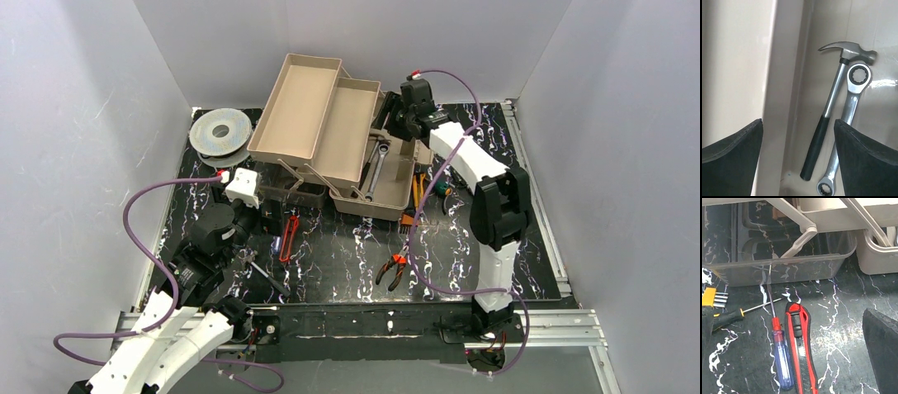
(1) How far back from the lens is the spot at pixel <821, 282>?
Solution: ~429 millimeters
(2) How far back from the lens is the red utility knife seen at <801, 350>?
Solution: ~380 millimeters
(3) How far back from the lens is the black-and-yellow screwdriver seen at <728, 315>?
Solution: ~389 millimeters
